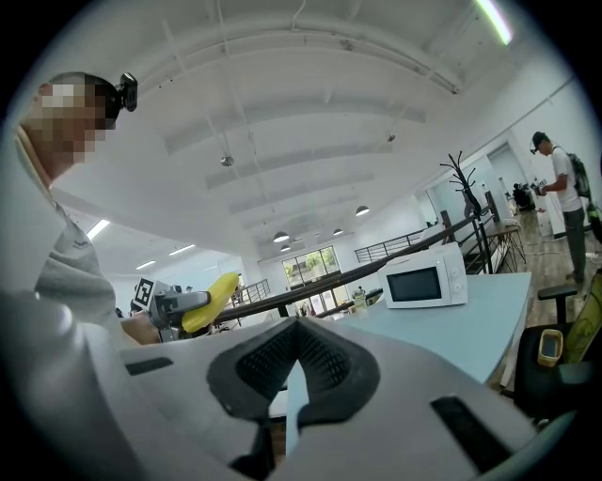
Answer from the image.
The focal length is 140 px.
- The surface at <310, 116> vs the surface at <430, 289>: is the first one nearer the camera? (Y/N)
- N
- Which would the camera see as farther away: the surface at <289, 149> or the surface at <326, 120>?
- the surface at <289, 149>
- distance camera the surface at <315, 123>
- approximately 226 cm
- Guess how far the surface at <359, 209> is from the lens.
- approximately 458 cm
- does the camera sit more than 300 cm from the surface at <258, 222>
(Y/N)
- Y
